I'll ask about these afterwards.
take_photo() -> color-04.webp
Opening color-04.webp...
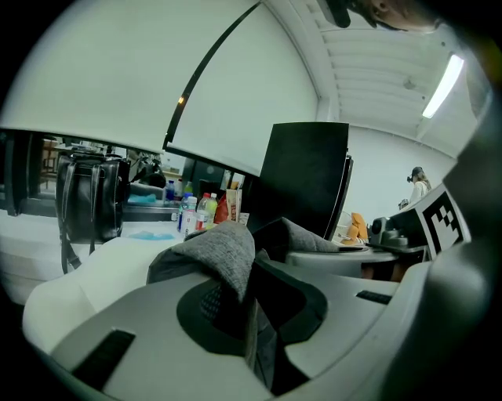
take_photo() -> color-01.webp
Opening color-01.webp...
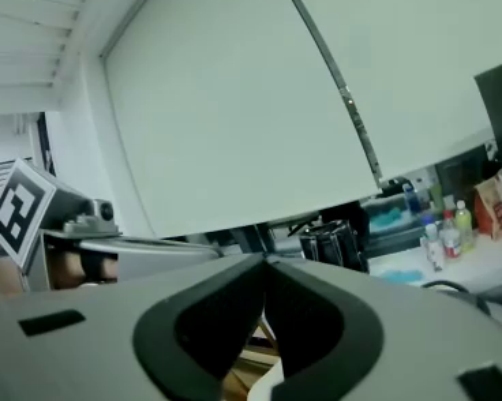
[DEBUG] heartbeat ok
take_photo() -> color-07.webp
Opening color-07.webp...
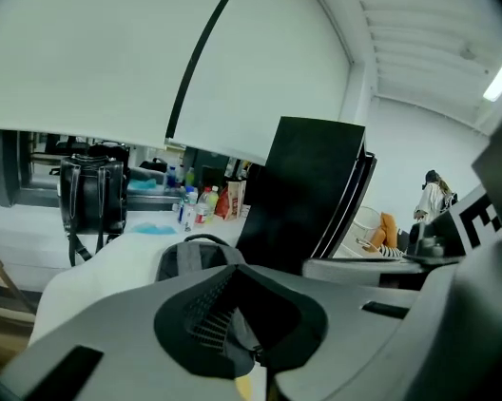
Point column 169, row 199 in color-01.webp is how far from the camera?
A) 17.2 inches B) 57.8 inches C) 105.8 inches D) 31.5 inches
B
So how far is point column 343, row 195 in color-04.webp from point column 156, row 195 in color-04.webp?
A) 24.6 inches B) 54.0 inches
B
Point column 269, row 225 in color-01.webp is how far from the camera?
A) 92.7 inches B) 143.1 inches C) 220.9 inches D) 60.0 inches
D
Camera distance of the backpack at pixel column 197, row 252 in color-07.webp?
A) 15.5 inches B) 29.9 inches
A
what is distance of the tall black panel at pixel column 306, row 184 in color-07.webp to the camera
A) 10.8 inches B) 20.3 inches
B
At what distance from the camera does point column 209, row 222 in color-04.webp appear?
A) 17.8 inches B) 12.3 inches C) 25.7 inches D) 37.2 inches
C
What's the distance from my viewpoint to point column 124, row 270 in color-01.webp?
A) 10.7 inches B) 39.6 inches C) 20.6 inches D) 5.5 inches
D
